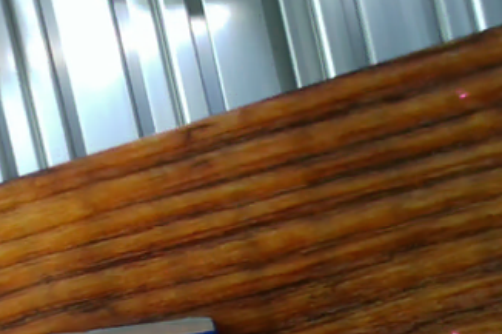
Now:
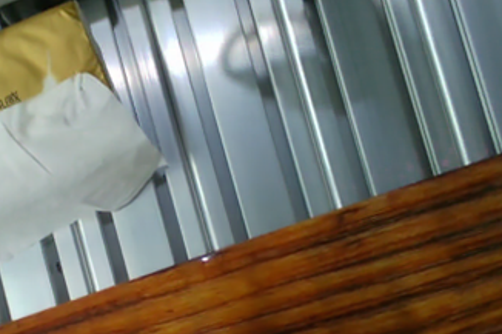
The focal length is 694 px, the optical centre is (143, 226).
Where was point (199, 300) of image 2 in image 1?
[27, 222]
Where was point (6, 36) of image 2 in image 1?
out of view
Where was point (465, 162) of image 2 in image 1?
[331, 75]
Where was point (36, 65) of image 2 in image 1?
out of view
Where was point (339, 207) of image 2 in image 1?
[187, 123]
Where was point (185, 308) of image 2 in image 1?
[11, 231]
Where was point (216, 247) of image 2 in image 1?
[50, 164]
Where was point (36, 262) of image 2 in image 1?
out of view
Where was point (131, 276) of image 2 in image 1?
out of view
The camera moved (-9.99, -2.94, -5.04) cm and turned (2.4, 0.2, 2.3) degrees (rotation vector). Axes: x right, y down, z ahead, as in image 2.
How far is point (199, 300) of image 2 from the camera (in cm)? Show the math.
In image 1: (27, 222)
Lens distortion: small
Without the rotation = (27, 222) rotated by (-2.4, -0.2, -2.3) degrees = (25, 256)
Disparity in x = 25 − 199 = -174 px
Pixels from centre = 25 − 143 = -118 px
Depth = (focal length × move right − pixels from centre × move ahead) / disparity = (694 × (-9.99) − (-118) × (-5.04)) / (-174) = (-6933.06 − 594.72) / (-174) = -7527.78 / (-174) = 43.3 cm
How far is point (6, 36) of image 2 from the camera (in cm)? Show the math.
In image 1: out of view, so can't triangulate
Estimated depth ≈ 39.0 cm
